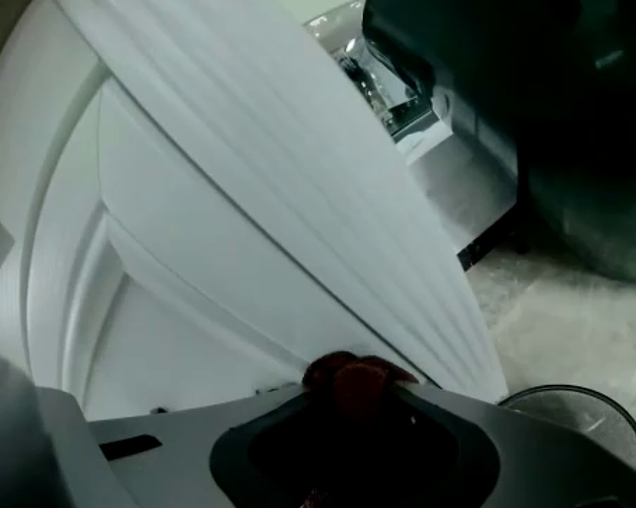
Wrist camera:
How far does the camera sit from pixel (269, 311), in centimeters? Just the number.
7.8
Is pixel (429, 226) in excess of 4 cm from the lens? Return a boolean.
True
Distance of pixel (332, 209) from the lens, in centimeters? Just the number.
6.5
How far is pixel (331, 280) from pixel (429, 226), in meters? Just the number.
0.041
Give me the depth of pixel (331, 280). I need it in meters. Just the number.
0.075
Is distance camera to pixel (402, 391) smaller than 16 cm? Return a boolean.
True
